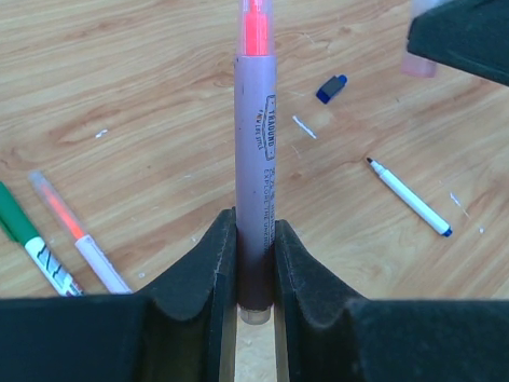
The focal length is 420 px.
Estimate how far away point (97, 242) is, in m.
0.26
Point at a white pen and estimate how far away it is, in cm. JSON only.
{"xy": [387, 177], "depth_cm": 33.7}
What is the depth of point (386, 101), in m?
0.39
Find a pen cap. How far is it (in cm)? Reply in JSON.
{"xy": [1, 204], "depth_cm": 24.1}
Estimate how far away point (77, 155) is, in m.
0.28
